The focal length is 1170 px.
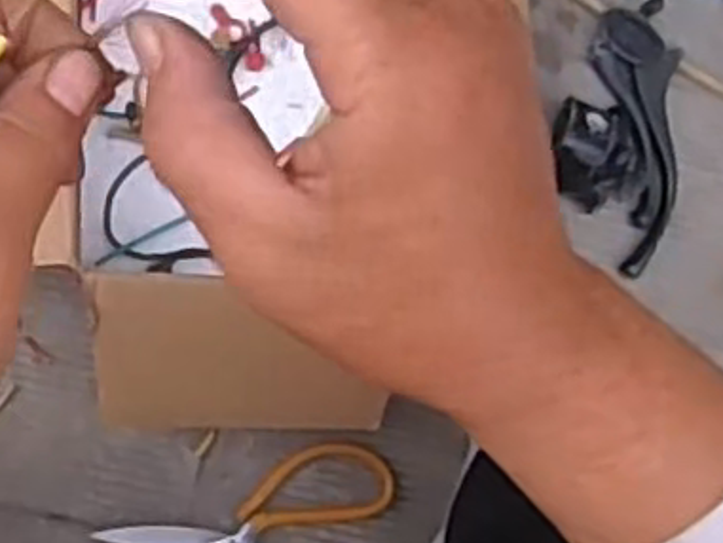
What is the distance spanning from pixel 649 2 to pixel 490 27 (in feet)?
2.12

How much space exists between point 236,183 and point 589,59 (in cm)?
65.2

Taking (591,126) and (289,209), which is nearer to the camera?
(289,209)

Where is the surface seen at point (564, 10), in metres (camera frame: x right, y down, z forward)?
(0.143, -0.185, 0.857)

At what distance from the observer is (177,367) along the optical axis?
691 mm

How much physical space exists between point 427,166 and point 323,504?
0.59 metres

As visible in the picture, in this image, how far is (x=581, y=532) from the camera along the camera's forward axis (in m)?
0.28

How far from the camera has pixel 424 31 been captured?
0.23 meters

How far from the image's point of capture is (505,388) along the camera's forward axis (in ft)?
0.87

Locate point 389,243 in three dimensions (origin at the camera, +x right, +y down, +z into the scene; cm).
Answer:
(0.6, -0.6, 24.2)

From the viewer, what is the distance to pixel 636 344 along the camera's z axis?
0.28 m

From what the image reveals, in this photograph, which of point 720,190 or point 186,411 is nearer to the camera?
point 186,411

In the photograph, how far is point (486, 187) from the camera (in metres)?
0.24

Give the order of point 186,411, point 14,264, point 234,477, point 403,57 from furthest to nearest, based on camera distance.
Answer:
point 234,477 → point 186,411 → point 14,264 → point 403,57

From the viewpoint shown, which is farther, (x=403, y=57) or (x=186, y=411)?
(x=186, y=411)

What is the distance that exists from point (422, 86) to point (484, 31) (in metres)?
0.02

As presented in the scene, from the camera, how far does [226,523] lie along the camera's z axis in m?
0.78

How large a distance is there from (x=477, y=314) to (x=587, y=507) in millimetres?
58

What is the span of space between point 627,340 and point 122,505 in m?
0.55

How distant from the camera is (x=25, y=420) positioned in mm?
752

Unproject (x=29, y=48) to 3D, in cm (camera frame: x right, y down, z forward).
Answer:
(-7.7, -5.2, 27.2)

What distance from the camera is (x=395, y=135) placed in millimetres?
232

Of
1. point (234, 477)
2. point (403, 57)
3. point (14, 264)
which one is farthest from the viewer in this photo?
point (234, 477)
